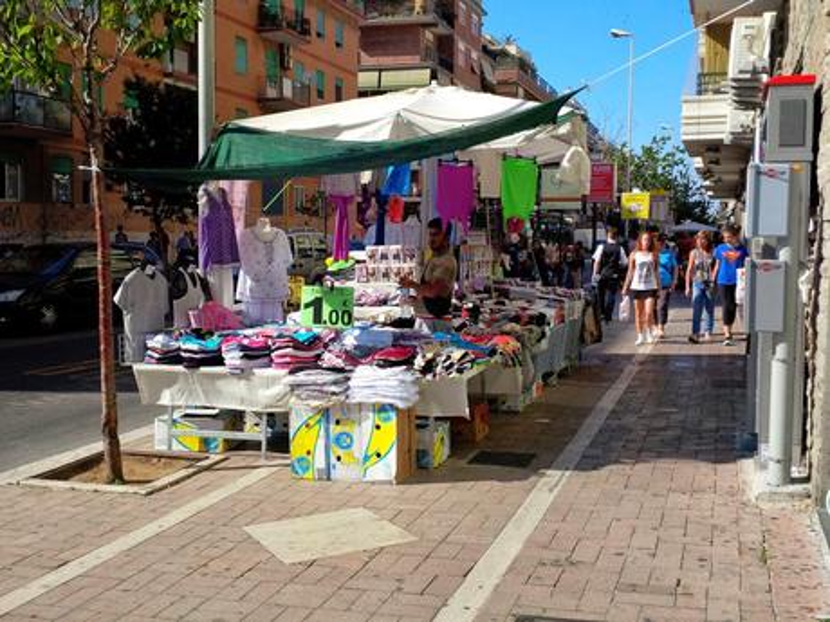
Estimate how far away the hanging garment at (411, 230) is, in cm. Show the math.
Opposite edges: (412, 215), (412, 249)
Actual size ≈ 40.7 cm
Size in pixels = 249 - 215 = 34 px
Focal length ≈ 960 px
Distance = focal length · actual size / size in pixels = 960 · 40.7 / 34 = 1149.2 cm
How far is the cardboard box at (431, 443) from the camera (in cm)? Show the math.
Opposite edges: (432, 418), (432, 468)
Actual size ≈ 38.2 cm
Size in pixels = 468 - 418 = 50 px
Distance = focal length · actual size / size in pixels = 960 · 38.2 / 50 = 733.4 cm
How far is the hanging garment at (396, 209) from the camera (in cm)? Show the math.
Opposite edges: (396, 195), (394, 223)
Actual size ≈ 33.5 cm
Size in pixels = √((396 - 394)² + (223 - 195)²) = 28 px
Distance = focal length · actual size / size in pixels = 960 · 33.5 / 28 = 1148.6 cm
